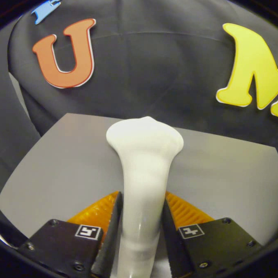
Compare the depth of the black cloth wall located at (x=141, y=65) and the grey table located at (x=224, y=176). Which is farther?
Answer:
the black cloth wall
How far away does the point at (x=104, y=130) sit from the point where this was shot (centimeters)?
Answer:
19.2 cm
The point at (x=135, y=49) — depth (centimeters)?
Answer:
24.1 cm
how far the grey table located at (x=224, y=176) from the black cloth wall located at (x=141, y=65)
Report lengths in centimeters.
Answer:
31.1 cm
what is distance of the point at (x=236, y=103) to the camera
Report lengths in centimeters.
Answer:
29.1 cm
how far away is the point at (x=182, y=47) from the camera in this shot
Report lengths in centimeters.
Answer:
21.6 cm
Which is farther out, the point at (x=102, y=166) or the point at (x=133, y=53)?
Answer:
the point at (x=133, y=53)
